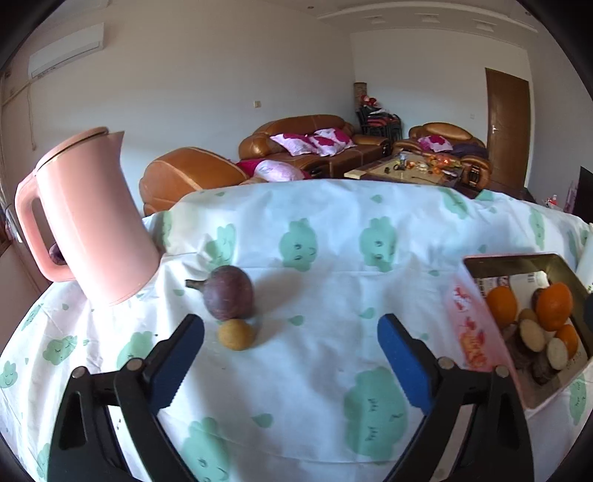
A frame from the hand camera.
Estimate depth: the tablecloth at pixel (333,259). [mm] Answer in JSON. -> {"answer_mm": 249}
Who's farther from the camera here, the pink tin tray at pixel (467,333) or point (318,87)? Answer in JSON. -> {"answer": "point (318,87)"}
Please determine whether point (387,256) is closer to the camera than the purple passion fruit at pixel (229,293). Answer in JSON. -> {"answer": false}
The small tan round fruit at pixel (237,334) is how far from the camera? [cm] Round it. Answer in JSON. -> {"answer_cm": 16}
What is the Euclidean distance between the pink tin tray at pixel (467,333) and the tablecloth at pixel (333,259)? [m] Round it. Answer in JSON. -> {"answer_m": 0.16}
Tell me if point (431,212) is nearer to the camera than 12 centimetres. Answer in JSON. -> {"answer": false}
